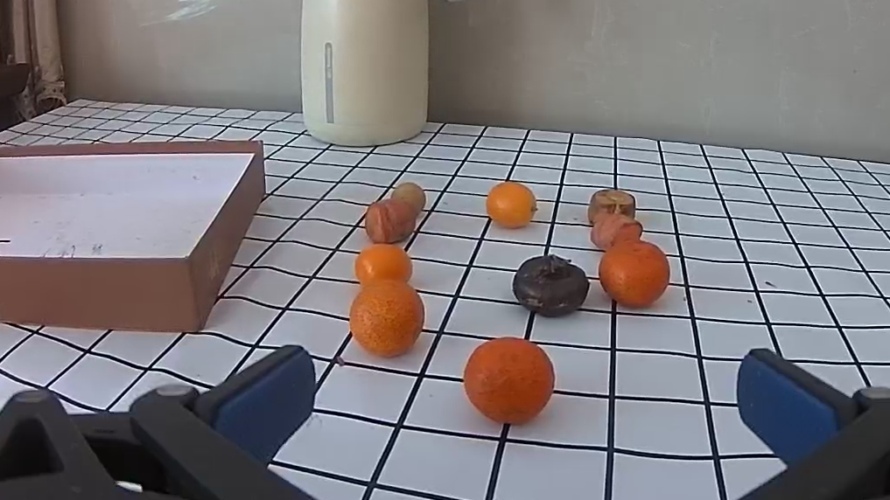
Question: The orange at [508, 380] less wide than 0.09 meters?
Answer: Yep.

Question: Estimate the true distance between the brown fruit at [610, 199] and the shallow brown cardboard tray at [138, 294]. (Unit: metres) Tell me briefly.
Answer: About 0.327 meters, straight-line.

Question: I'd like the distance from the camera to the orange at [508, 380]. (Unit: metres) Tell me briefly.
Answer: Somewhere near 0.270 meters.

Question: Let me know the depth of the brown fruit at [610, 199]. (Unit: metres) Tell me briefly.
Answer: Approximately 0.481 meters.

